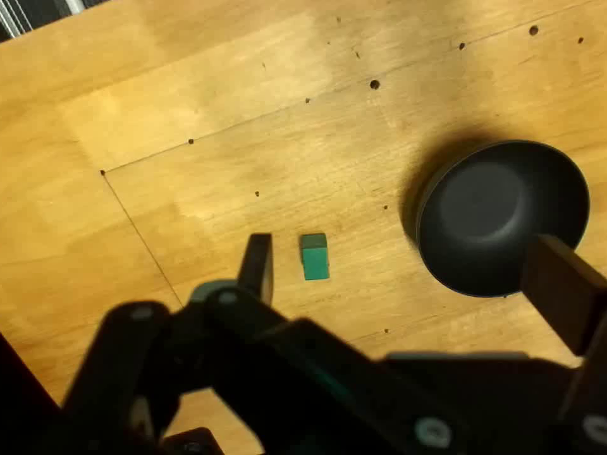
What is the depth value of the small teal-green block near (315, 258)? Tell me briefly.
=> Looks like 527 mm.
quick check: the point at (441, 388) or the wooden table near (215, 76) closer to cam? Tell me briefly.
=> Closer: the point at (441, 388)
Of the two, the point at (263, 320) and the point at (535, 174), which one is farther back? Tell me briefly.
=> It's the point at (535, 174).
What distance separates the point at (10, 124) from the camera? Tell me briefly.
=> Around 491 mm.
